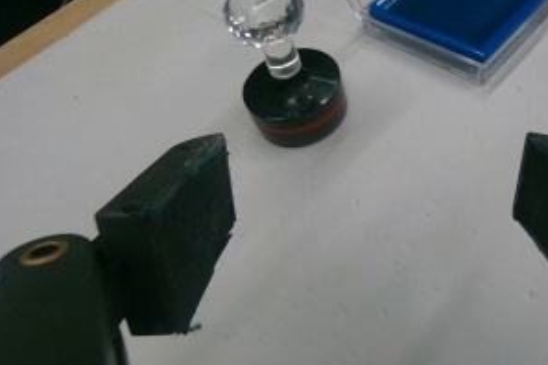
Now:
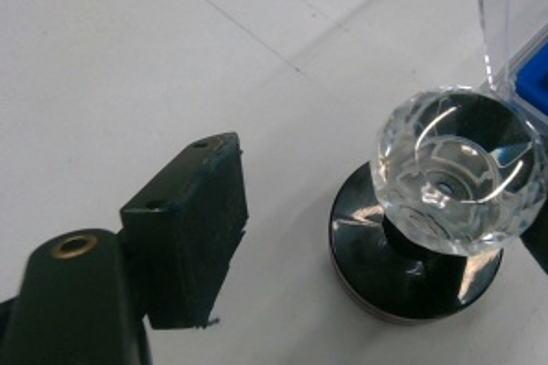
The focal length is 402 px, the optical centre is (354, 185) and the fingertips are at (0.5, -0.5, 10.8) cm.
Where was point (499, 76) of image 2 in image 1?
[365, 12]
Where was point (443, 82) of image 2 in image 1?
[340, 29]
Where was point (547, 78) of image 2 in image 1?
[393, 5]
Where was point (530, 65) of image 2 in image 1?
[381, 0]
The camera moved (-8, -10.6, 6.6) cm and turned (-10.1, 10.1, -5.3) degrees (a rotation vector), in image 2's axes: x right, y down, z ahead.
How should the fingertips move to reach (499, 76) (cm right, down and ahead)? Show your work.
In image 1: (365, 12)
Lens distortion: small
Without the rotation = (365, 12) rotated by (10.1, -10.1, 5.3) degrees = (312, -83)
Disparity in x = 312 - 499 = -187 px
Pixels from centre = 312 - 354 = -42 px
Depth = (focal length · move right - pixels from centre · move ahead) / disparity = (402 · (-8) - (-42) · 6.6) / (-187) = (-3216 - (-277.2)) / (-187) = -2938.8 / (-187) = 15.7 cm
Right of the camera = (x - centre x) · depth / focal length = (499 - 354) · 15.7 / 402 = 5.7 cm
Down from the camera = (y - centre y) · depth / focal length = (76 - 185) · 15.7 / 402 = -4.3 cm
From the fingertips = (right, down, depth) - fingertips = (5.7, -4.3, 15.7) - (0.5, -0.5, 10.8) = (5.2, -3.8, 4.9) cm
Between the fingers? no
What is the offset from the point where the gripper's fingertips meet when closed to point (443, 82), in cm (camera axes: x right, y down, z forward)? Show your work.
In image 1: (340, 29)
Lens distortion: small
Without the rotation = (340, 29) rotated by (10.1, -10.1, 5.3) degrees = (283, -68)
Disparity in x = 283 - 443 = -160 px
Pixels from centre = 283 - 354 = -71 px
Depth = (focal length · move right - pixels from centre · move ahead) / disparity = (402 · (-8) - (-71) · 6.6) / (-160) = (-3216 - (-468.6)) / (-160) = -2747.4 / (-160) = 17.2 cm
Right of the camera = (x - centre x) · depth / focal length = (443 - 354) · 17.2 / 402 = 3.8 cm
Down from the camera = (y - centre y) · depth / focal length = (82 - 185) · 17.2 / 402 = -4.4 cm
From the fingertips = (right, down, depth) - fingertips = (3.8, -4.4, 17.2) - (0.5, -0.5, 10.8) = (3.3, -3.9, 6.4) cm
Between the fingers? no
